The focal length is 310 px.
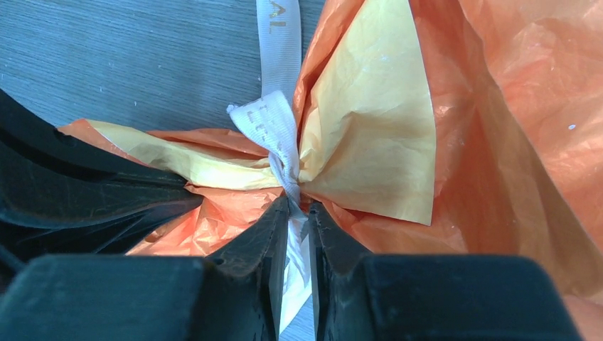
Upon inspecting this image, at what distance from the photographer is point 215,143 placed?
0.167 metres

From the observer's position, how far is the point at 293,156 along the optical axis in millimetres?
133

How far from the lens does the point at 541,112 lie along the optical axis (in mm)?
135

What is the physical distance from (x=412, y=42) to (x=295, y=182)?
75mm

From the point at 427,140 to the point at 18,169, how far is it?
0.138m

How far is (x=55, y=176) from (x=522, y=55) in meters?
0.186

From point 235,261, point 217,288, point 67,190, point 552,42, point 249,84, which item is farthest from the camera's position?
point 249,84

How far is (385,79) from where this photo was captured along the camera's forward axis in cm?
12.3

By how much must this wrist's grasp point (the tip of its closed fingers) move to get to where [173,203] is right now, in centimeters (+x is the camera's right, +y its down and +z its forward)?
(-6.4, 0.0, 0.9)

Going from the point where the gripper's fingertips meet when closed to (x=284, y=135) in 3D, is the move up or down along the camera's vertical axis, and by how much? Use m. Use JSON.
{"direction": "up", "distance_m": 0.032}

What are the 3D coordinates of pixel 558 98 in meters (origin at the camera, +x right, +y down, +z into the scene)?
(0.112, -0.032, 0.134)

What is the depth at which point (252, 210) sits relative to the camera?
0.160m

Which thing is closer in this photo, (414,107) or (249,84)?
(414,107)

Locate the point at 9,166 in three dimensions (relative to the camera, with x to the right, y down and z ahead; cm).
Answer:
(-7.9, -0.1, 8.1)

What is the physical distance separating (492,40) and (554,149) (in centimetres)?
5.6

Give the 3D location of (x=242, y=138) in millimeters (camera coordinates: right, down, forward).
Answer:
(-35, -19, 175)

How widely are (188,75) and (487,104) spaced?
0.591 ft

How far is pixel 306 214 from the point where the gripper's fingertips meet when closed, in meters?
0.007

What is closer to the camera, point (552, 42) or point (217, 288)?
point (217, 288)

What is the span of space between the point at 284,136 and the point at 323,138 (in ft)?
0.055

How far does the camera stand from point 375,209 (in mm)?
140

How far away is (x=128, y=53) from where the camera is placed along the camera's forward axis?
0.725 ft

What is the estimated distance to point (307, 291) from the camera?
0.213 metres

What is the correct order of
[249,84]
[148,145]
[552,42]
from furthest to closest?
1. [249,84]
2. [148,145]
3. [552,42]

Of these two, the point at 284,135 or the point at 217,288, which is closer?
the point at 217,288

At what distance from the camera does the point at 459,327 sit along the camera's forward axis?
1.20 inches

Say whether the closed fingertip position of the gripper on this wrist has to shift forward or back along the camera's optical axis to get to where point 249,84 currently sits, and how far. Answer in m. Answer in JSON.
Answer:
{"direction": "forward", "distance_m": 0.047}
